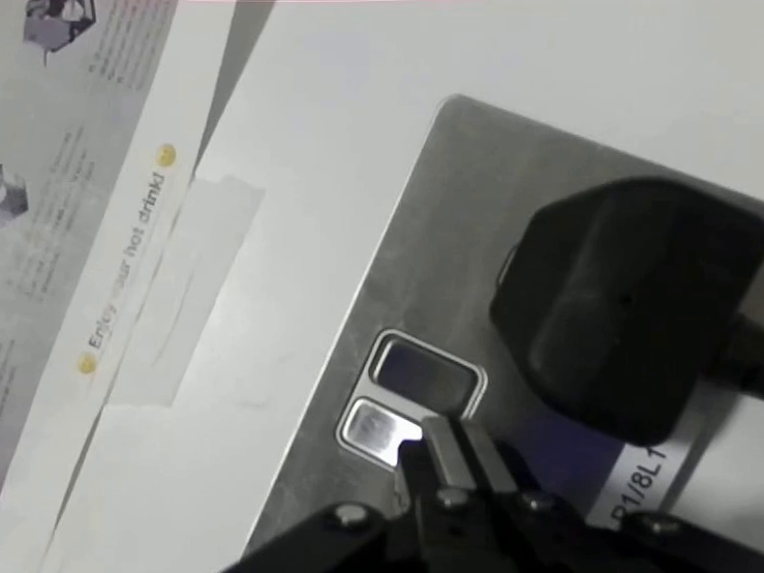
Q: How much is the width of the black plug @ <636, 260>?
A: 0.044 m
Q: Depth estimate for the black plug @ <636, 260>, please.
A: 0.137 m
